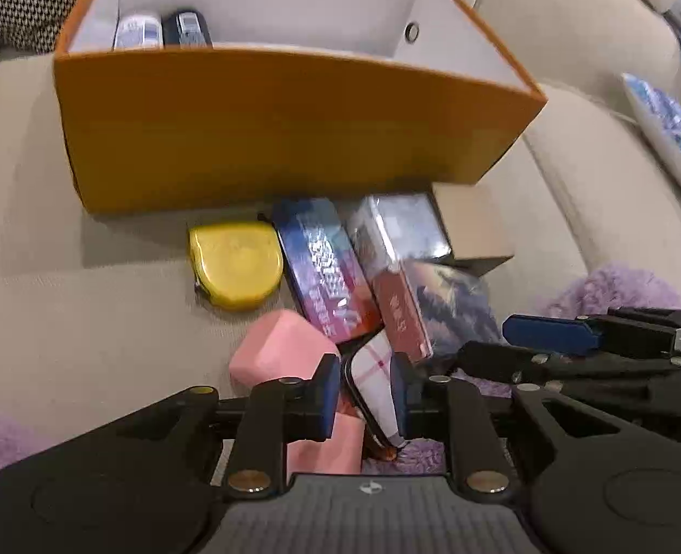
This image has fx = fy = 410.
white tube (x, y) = 138,31
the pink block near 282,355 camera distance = 0.199 meters.
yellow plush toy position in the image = No yellow plush toy visible.
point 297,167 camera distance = 0.236 meters.
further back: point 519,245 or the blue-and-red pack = Point 519,245.
